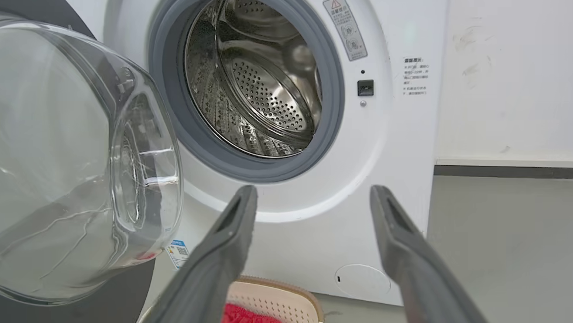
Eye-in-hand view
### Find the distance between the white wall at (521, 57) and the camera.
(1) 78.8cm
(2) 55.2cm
1

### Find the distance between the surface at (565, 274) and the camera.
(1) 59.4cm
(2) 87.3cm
1

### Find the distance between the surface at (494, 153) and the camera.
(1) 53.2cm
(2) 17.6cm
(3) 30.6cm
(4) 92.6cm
4

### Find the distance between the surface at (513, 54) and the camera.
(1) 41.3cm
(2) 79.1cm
2

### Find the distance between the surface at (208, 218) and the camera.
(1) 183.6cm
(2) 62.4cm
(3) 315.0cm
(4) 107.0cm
2

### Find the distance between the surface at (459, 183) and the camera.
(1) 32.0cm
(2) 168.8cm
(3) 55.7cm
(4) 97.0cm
4

